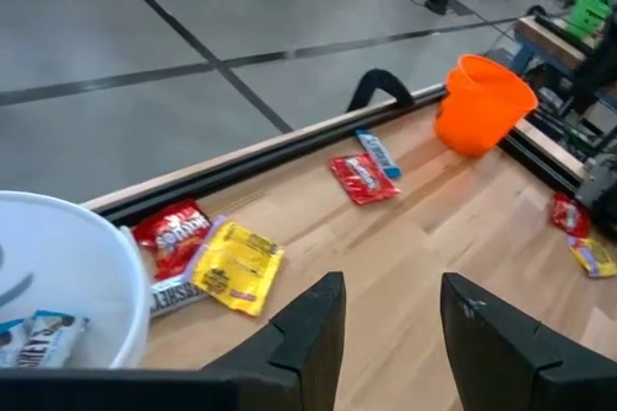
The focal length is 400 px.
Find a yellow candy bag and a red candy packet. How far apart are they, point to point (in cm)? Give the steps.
Yellow candy bag: at (233, 265), depth ≈ 36.3 cm
Red candy packet: at (171, 233), depth ≈ 35.7 cm
Gap across the image ≈ 6.2 cm
Depth gap = 36.3 - 35.7 = 0.6 cm
Total distance = sqrt(gap across the image^2 + depth gap^2) = sqrt(6.2^2 + 0.6^2) = 6.2 cm
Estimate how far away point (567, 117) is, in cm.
300.7
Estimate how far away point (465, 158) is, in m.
0.671
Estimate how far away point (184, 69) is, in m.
1.971
